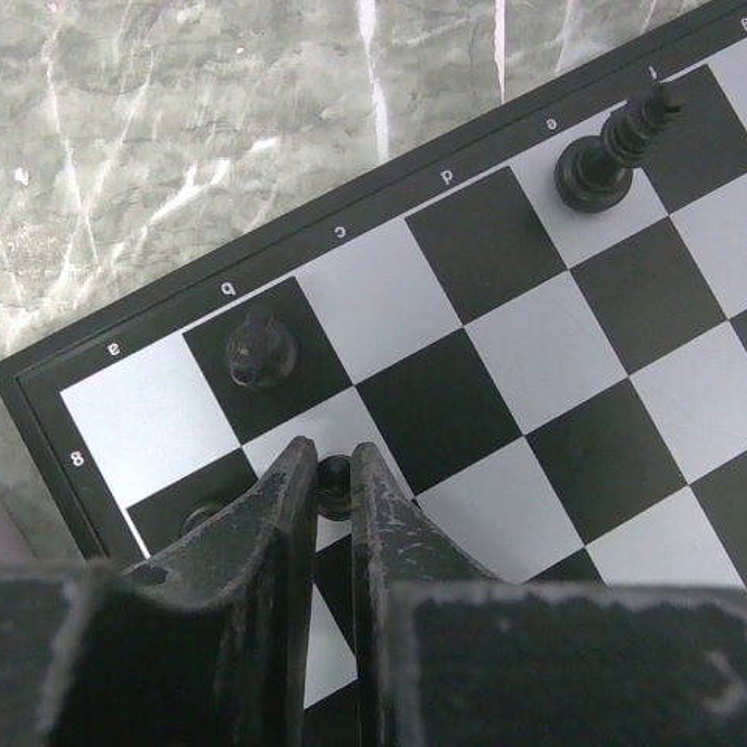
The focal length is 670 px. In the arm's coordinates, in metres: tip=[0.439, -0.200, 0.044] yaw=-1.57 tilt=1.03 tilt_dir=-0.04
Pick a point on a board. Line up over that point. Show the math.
Board: at (701, 391)
Where the gripper would land: (333, 457)
Error right in the picture ≈ 0.094 m
Error up in the picture ≈ 0.018 m
Picture right, in the arm's axes = (cos(yaw), sin(yaw)) = (cos(-1.57), sin(-1.57)) = (0.001, -1.000)
Picture up, in the arm's axes = (-sin(yaw), cos(yaw)) = (1.000, 0.001)
Move = error right × picture right + error up × picture up = 0.094 × (0.001, -1.000) + 0.018 × (1.000, 0.001) = (0.018, -0.094) m
Target = tip + move = (0.439, -0.200) + (0.018, -0.094) = (0.457, -0.294) m
Length of the move = √(0.018² + (-0.094)²) = 0.096 m
Lined up already (within 0.02 m)? 0.096 ≥ 0.02, so no
